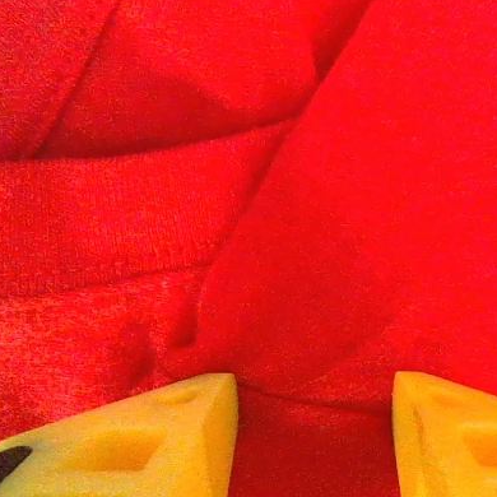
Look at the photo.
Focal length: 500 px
[request] Would you say the red cloth located at column 312, row 153 is less than 0.9 inches from the gripper's fingertips? (yes/no)
[reply] No
